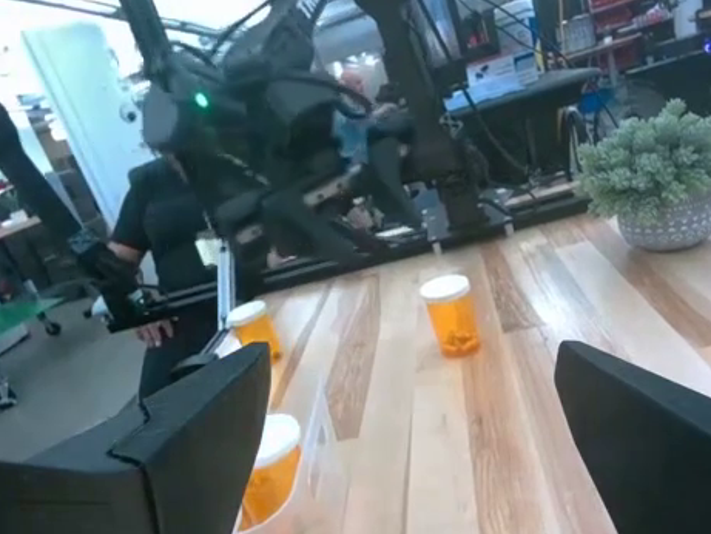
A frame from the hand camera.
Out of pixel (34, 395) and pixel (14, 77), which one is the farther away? Pixel (14, 77)
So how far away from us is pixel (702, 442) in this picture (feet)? ~0.2ft
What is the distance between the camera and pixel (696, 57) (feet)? ~12.6ft
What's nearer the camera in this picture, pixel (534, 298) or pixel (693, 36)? Pixel (534, 298)
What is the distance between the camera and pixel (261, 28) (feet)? ~1.5ft
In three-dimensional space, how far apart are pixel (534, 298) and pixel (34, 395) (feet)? ~11.3ft
